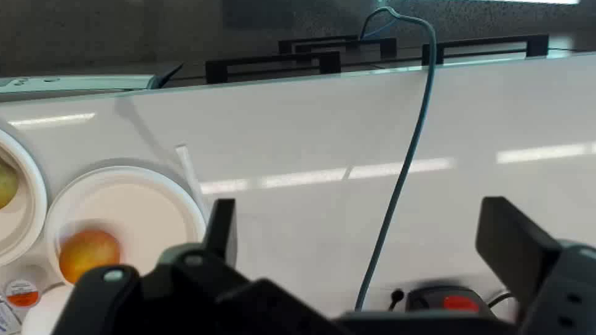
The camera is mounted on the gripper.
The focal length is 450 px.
Please tell me the depth of the counter at (284, 141) as seen from the camera. Give it in centimeters. Format: JSON Answer: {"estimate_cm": 58.1}
Is the spot at pixel (573, 319) further away from the camera than the spot at pixel (250, 174)? Format: JSON Answer: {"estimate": false}
Report the depth value at the spot at pixel (262, 172). Give it in centimeters. Format: JSON Answer: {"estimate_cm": 59.0}
please estimate depth for the spot at pixel (90, 181)
Give it in centimeters. Format: JSON Answer: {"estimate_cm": 53.8}
Is the spot at pixel (147, 171) or is the spot at pixel (16, 23) the farther one from the camera? Format: JSON Answer: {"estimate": "spot at pixel (16, 23)"}
Depth reading at the spot at pixel (487, 238)? Give it in centimeters. Format: JSON Answer: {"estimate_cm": 15.9}
Find the distance between the counter at (284, 141) and the spot at pixel (90, 181). Give it in centimeters. Format: JSON Answer: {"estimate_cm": 24.4}
How much is the distance from the spot at pixel (262, 172) to the spot at pixel (250, 174)? Give it in centimeters. Format: JSON Answer: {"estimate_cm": 1.7}
